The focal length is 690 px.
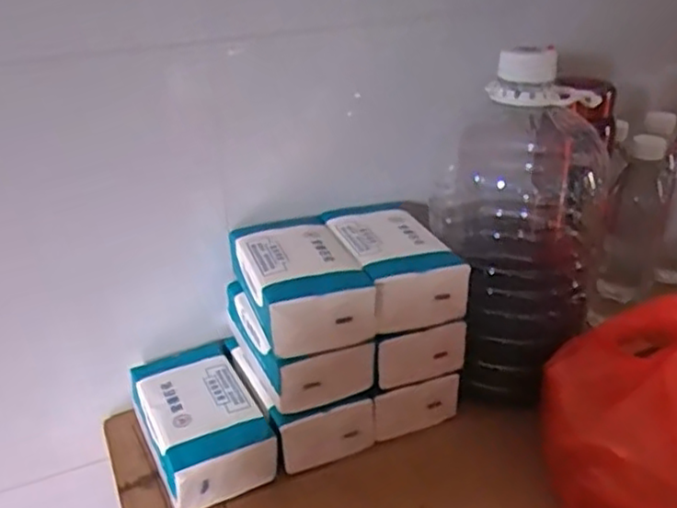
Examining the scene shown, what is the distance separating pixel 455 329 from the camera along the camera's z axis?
2.049 ft

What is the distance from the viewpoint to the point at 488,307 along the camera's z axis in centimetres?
65.3

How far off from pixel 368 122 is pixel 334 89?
0.374 ft

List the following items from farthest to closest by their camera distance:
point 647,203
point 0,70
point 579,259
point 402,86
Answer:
point 402,86
point 647,203
point 579,259
point 0,70

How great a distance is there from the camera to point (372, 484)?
598 millimetres

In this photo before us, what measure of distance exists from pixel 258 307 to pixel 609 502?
0.316 m

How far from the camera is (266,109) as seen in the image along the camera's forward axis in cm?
80.6

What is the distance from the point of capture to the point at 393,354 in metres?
0.609

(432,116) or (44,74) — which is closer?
(44,74)

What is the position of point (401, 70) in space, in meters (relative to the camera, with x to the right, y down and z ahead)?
(0.081, -0.236, 0.889)

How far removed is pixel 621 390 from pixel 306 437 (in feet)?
0.868

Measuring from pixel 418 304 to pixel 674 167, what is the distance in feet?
1.422

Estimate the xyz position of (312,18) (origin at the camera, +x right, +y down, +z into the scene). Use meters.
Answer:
(-0.026, -0.231, 0.681)

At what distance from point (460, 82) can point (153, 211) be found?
1.543 feet

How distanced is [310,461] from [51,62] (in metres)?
0.399

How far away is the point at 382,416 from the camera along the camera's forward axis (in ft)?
2.075

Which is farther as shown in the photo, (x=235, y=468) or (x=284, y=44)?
(x=284, y=44)

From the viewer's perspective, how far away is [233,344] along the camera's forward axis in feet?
2.297

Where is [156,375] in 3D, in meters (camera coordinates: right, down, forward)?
(-0.170, 0.114, 0.649)

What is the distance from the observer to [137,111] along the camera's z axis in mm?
713

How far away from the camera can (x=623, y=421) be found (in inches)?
20.91

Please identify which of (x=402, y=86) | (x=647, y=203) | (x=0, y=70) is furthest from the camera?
(x=402, y=86)

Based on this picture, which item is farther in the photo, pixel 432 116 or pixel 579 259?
pixel 432 116
